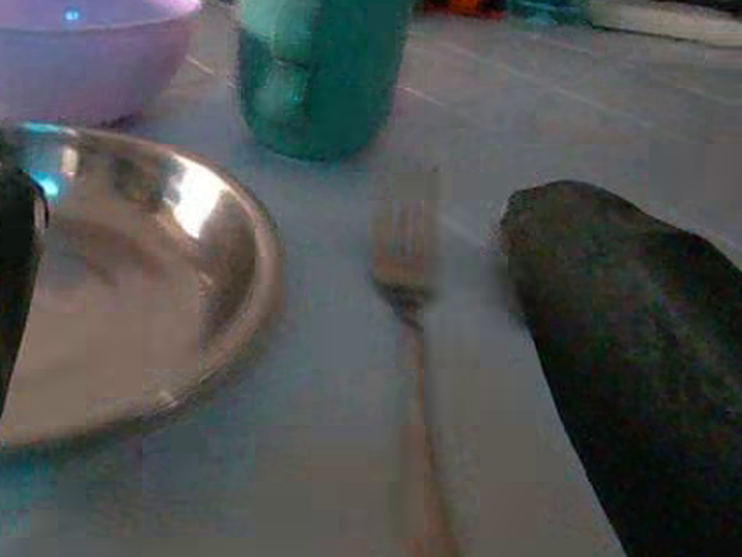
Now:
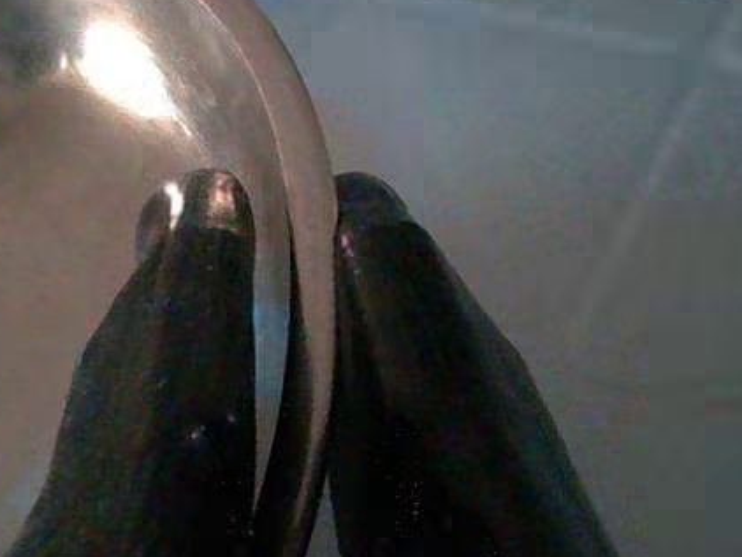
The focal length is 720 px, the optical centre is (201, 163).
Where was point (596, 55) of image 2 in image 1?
hidden
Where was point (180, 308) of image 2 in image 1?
on the gripper
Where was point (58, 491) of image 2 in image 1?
on the gripper
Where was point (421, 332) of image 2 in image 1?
on the gripper
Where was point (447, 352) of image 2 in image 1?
on the gripper
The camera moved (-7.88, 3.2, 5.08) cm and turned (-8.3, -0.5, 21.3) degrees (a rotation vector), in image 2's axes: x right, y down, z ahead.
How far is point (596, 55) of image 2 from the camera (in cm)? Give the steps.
In image 1: hidden, so can't triangulate
Estimated depth ~ 18.5 cm
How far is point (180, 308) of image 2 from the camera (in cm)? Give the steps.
In image 1: it moves with the camera, so can't triangulate
Estimated depth ~ 6.7 cm
